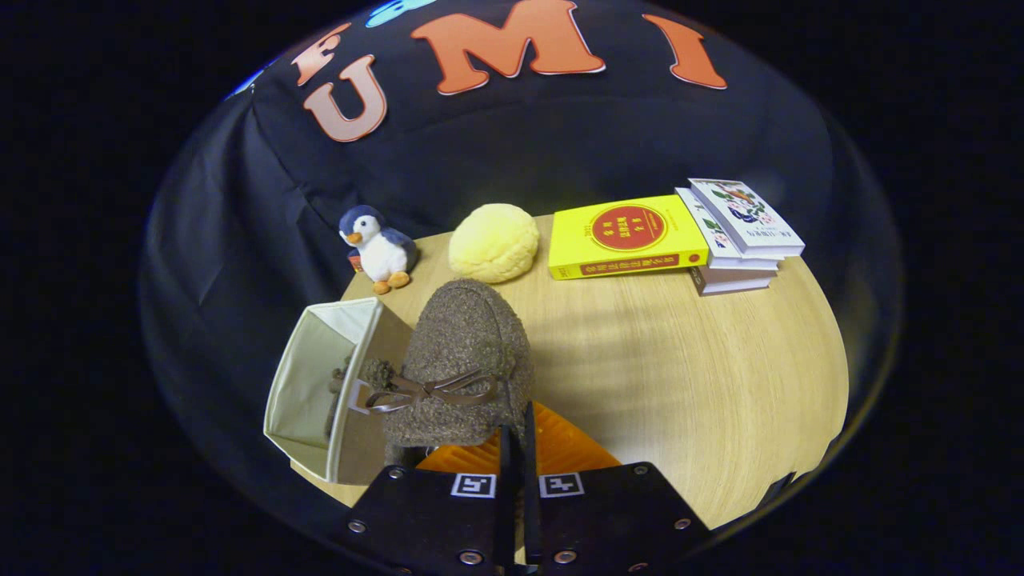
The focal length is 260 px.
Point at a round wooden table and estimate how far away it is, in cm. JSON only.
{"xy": [689, 377], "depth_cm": 28.3}
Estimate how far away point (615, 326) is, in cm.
36.8
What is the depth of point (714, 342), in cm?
29.6
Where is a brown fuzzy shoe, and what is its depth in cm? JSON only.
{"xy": [465, 353], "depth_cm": 13.9}
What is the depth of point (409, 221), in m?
0.805
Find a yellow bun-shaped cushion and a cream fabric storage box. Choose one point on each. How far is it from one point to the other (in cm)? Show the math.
Yellow bun-shaped cushion: pixel (494, 242), depth ≈ 42.3 cm
Cream fabric storage box: pixel (309, 377), depth ≈ 30.5 cm
Offset in the image plane ≈ 39.2 cm
Depth offset = 42.3 - 30.5 = 11.8 cm
Total distance = √(offset in the image plane² + depth offset²) = √(39.2² + 11.8²) = 40.9 cm
